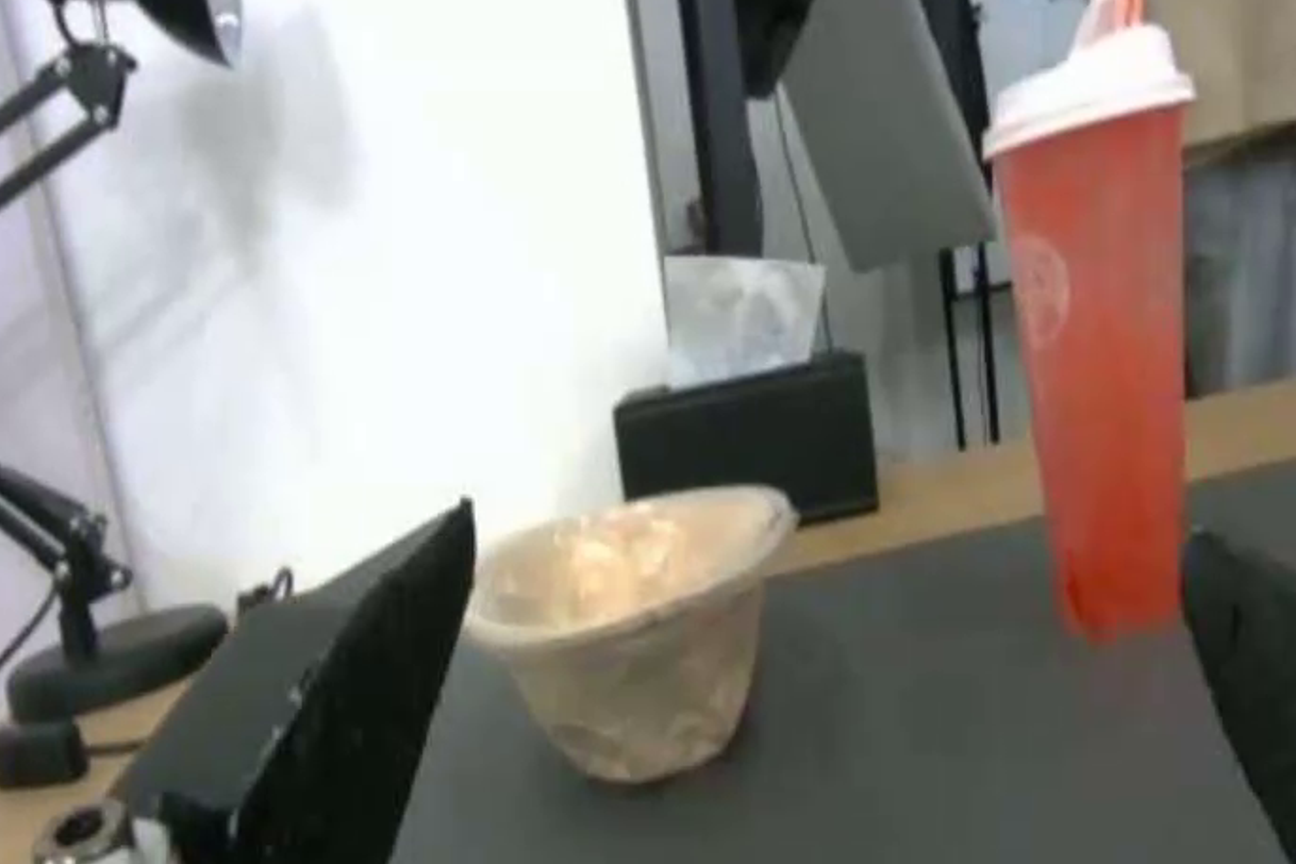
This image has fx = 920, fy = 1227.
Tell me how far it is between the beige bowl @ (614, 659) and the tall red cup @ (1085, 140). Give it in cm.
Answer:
about 24.1 cm
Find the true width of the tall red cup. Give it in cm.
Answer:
about 6.7 cm
